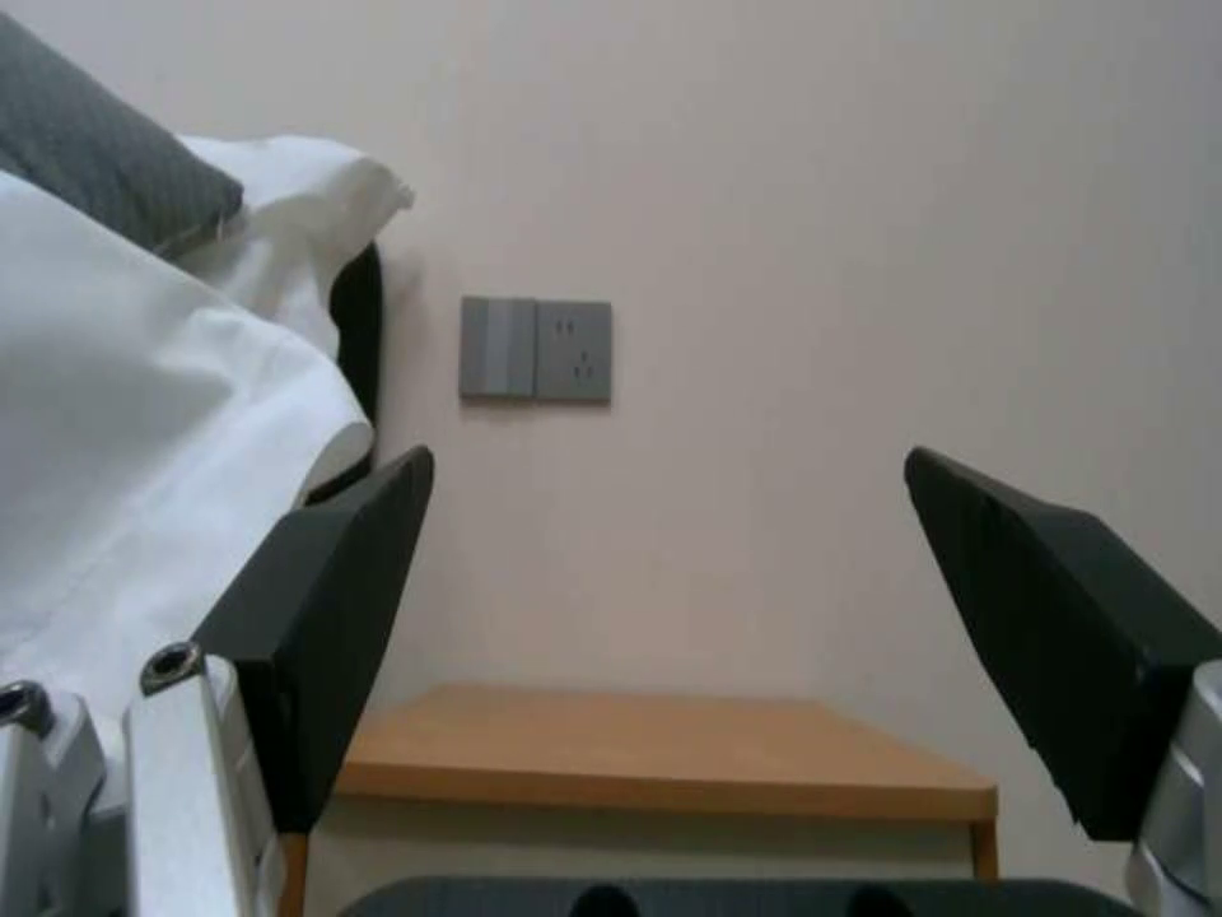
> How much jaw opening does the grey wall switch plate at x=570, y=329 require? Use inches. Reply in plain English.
Side to side, the width of the grey wall switch plate at x=570, y=329 is about 3.5 in.
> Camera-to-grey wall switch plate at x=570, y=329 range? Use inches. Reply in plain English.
Along the camera's viewing axis, the grey wall switch plate at x=570, y=329 is 29.0 in out.
